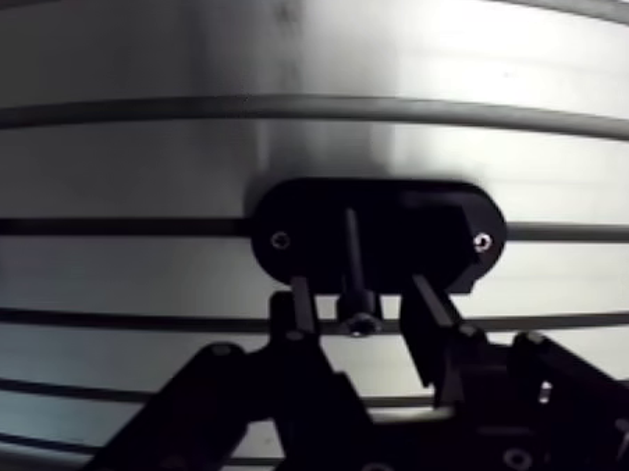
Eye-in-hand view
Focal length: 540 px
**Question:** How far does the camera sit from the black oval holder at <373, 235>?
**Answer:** Its depth is about 8.0in.

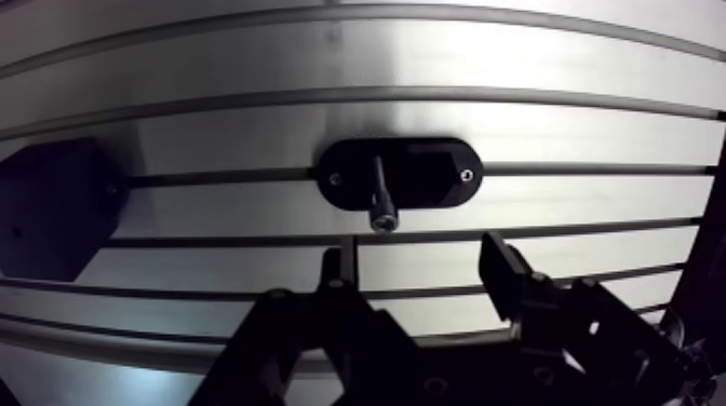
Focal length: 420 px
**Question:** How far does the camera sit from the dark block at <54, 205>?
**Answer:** Its depth is about 8.1in.

